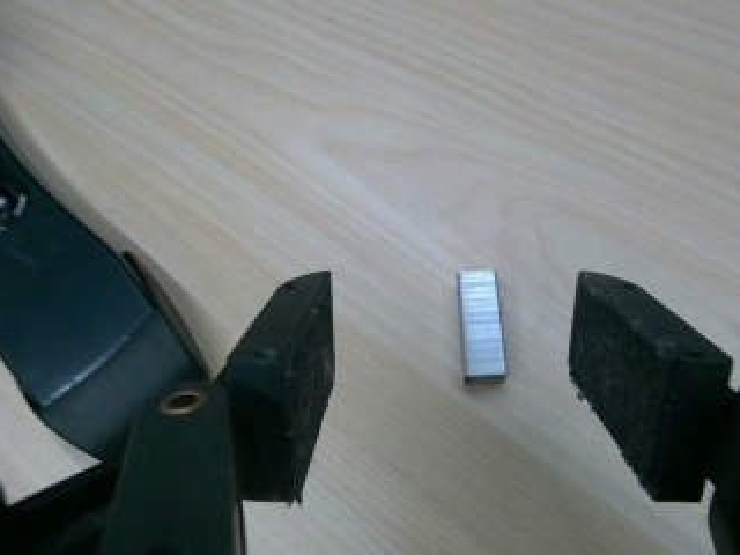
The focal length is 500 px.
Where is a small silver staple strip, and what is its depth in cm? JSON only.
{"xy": [482, 322], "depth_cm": 15.4}
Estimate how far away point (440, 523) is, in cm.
14.1
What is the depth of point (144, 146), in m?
0.212
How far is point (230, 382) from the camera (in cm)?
7.0
